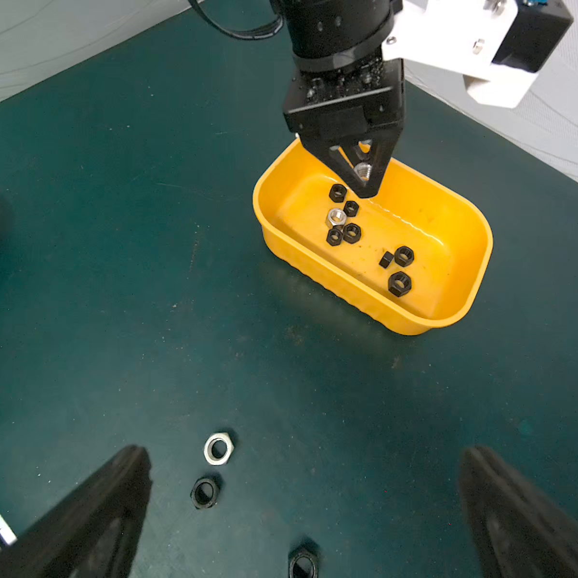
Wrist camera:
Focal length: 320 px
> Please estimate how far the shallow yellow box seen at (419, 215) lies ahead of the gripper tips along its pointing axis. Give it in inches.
13.5 inches
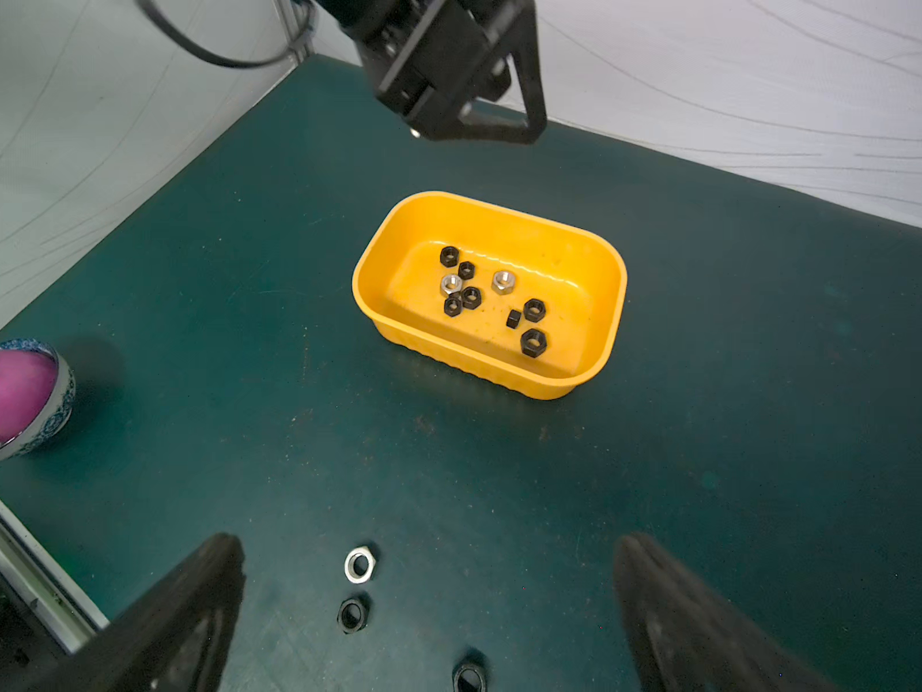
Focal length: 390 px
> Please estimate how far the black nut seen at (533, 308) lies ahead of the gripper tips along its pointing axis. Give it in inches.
13.3 inches
